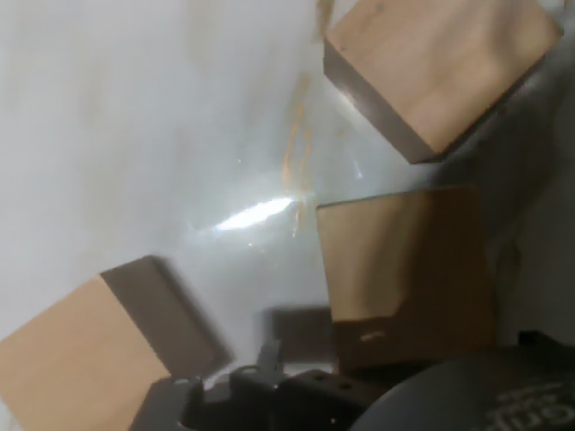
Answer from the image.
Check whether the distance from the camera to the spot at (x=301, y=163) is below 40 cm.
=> yes
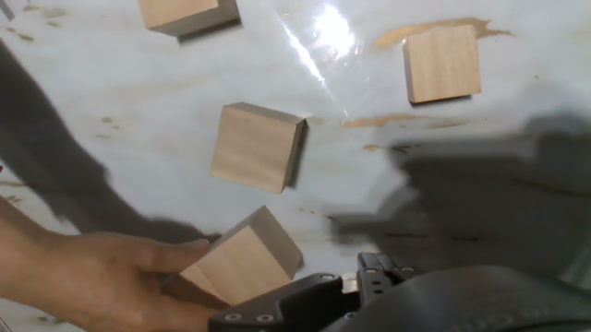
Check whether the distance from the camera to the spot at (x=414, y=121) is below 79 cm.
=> yes
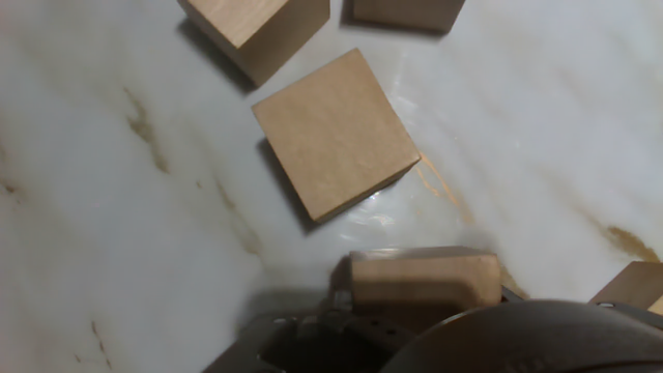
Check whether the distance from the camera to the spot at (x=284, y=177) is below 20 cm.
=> no
